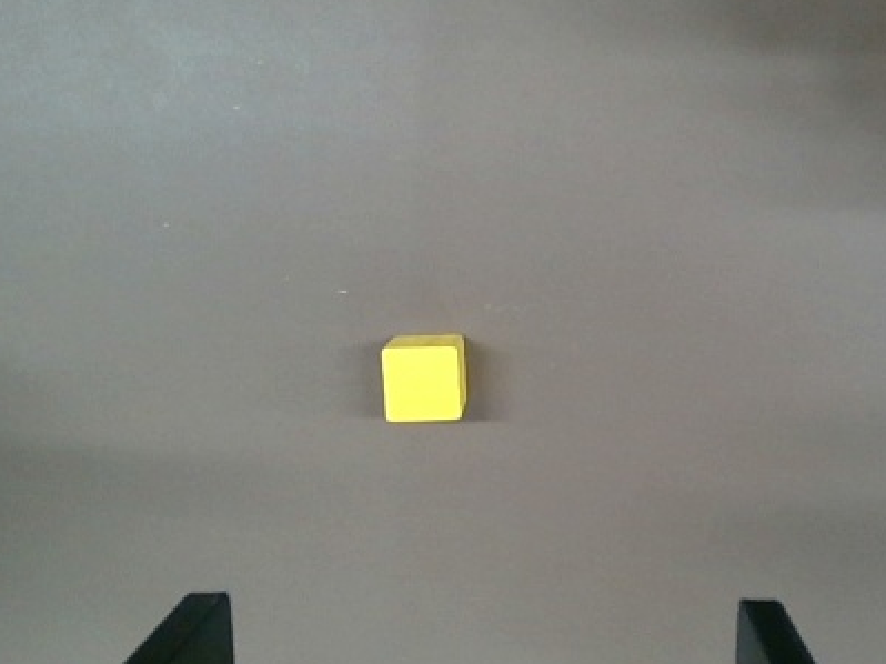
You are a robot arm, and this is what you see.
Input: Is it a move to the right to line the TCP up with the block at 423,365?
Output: No
